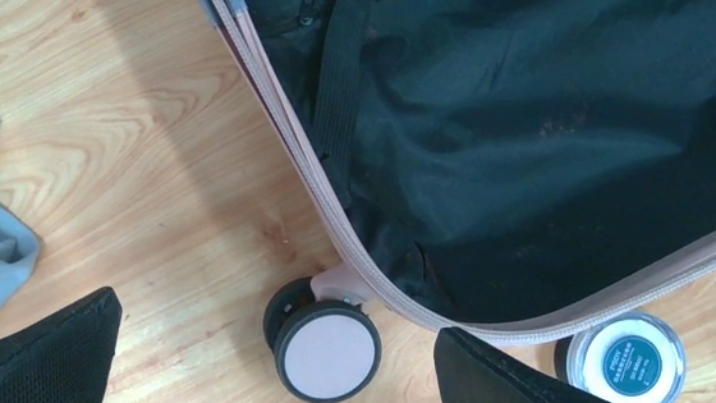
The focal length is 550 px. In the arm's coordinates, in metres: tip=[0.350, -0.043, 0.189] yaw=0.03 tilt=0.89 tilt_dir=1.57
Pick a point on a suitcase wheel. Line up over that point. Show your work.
Suitcase wheel: at (321, 335)
Spot straight below the gripper: (270, 298)
Offset right in the picture ≈ 0.026 m
Offset up in the picture ≈ -0.017 m
Picture right, in the arm's axes = (cos(yaw), sin(yaw)) = (cos(0.03), sin(0.03)) = (1.000, 0.030)
Picture up, in the arm's axes = (-sin(yaw), cos(yaw)) = (-0.030, 1.000)
Move = offset right · picture right + offset up · picture up = 0.026 · (1.000, 0.030) + (-0.017) · (-0.030, 1.000) = (0.027, -0.016) m
New position = tip + move = (0.350, -0.043) + (0.027, -0.016) = (0.377, -0.059) m
Length of the move = √(0.027² + (-0.016)²) = 0.031 m
Lined up before the move (within 0.02 m)? 0.031 ≥ 0.02, so no
